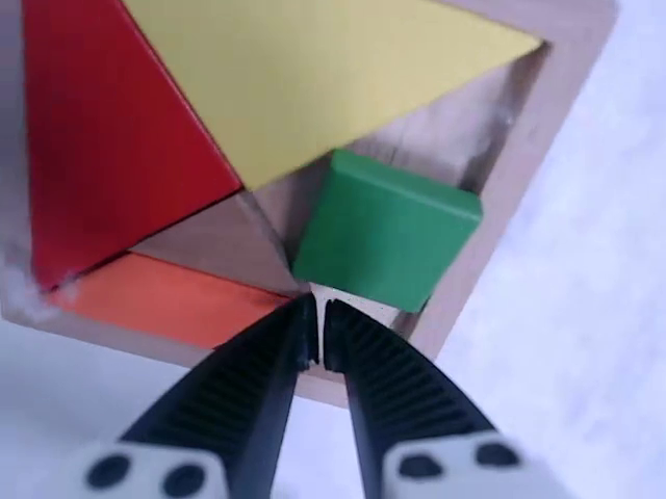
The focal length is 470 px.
[INFO] pixel column 608, row 74 vs pixel column 543, row 266 closest: Pixel column 608, row 74.
[INFO] pixel column 438, row 176 depth estimate: 121 mm.
[INFO] pixel column 63, row 103 depth: 110 mm.
